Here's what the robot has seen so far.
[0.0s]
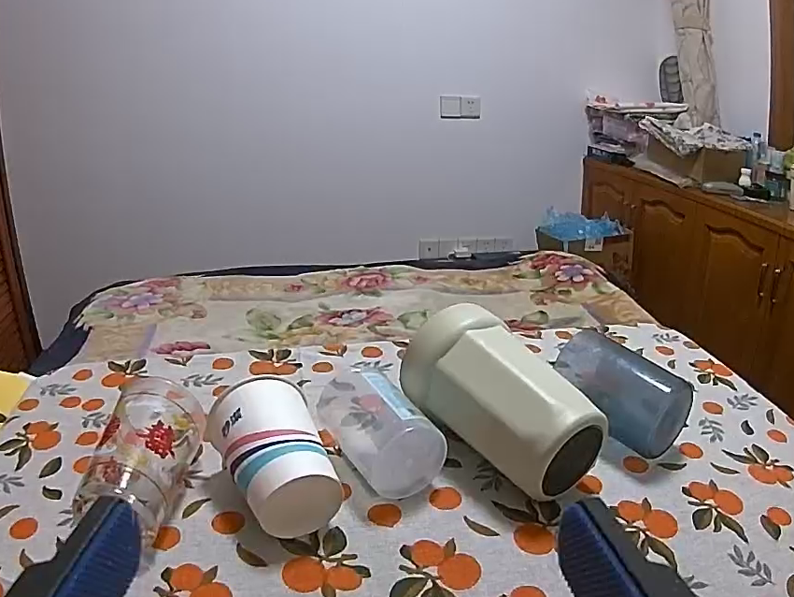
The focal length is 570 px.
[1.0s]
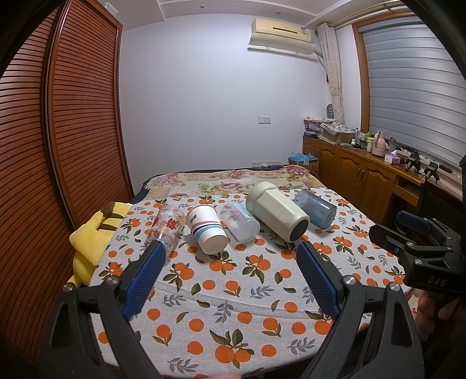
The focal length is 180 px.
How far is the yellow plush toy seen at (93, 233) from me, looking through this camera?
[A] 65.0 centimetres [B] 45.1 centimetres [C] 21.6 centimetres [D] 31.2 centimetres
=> B
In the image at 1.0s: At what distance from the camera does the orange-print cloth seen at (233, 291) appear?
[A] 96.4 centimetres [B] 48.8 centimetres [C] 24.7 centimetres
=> C
